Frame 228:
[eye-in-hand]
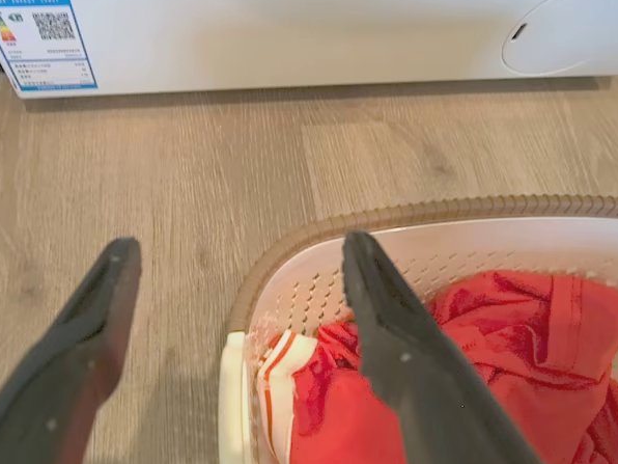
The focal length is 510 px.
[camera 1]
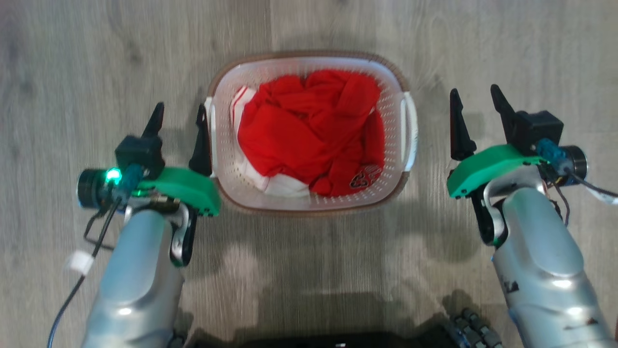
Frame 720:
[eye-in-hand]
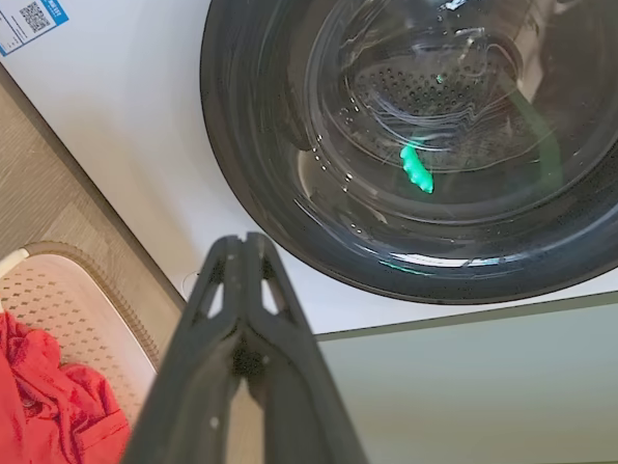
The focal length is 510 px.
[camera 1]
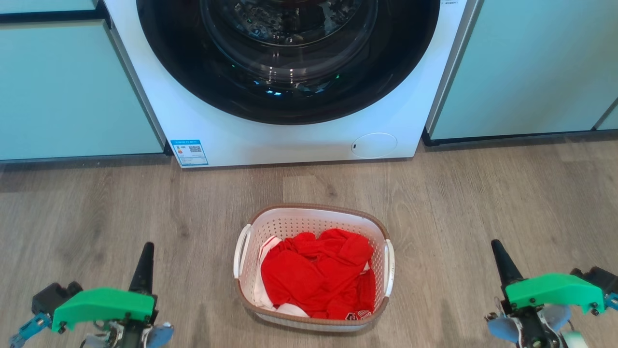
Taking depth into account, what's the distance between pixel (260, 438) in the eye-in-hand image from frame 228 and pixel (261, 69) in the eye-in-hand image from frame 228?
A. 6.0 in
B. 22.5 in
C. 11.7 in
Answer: C. 11.7 in
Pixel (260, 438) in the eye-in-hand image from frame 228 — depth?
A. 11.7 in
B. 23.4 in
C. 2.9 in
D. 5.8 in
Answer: A. 11.7 in
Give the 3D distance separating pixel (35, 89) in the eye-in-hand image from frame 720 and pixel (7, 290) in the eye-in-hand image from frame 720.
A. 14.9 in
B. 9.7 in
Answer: B. 9.7 in
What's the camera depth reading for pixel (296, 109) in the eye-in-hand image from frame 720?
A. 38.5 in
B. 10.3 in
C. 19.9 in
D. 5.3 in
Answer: C. 19.9 in
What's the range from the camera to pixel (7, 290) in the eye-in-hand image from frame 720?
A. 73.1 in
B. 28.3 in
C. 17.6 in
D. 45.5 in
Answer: C. 17.6 in
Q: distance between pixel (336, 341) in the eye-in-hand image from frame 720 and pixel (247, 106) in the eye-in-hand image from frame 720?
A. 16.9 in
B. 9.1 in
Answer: A. 16.9 in
